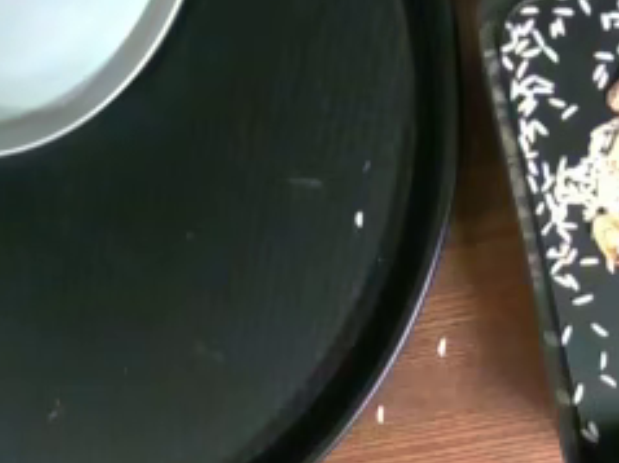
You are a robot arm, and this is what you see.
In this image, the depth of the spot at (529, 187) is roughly 30 cm.
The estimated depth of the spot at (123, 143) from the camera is 33 cm.
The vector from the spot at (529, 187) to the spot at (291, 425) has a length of 12 cm.
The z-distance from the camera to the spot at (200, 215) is 32 cm.
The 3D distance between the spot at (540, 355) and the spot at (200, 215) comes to 14 cm.
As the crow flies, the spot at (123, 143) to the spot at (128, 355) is 8 cm.
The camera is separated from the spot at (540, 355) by 30 cm.
